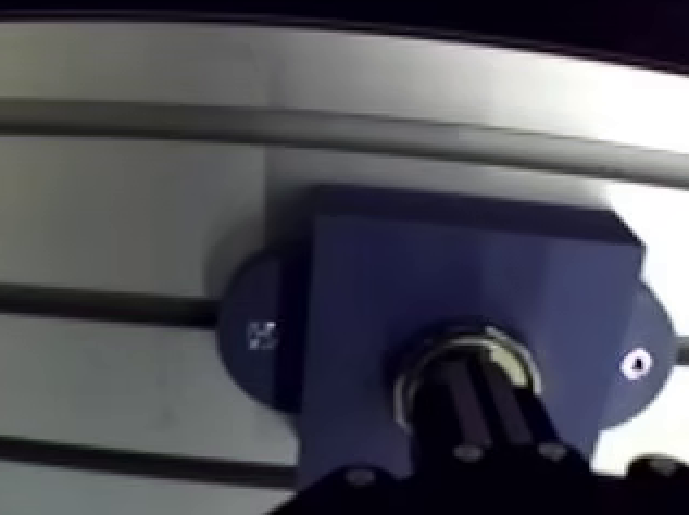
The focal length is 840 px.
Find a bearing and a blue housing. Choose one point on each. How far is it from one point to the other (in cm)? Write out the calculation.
Bearing: at (505, 350), depth: about 18.3 cm
Blue housing: at (461, 268), depth: about 18.0 cm
Offset across the image: about 2.1 cm
Depth offset = 18.3 - 18.0 = 0.3 cm
Total distance = sqrt(offset across the image^2 + depth offset^2) = sqrt(2.1^2 + 0.3^2) = 2.1 cm
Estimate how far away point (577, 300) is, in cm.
18.2
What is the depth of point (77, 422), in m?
0.23
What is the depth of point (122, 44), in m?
0.18
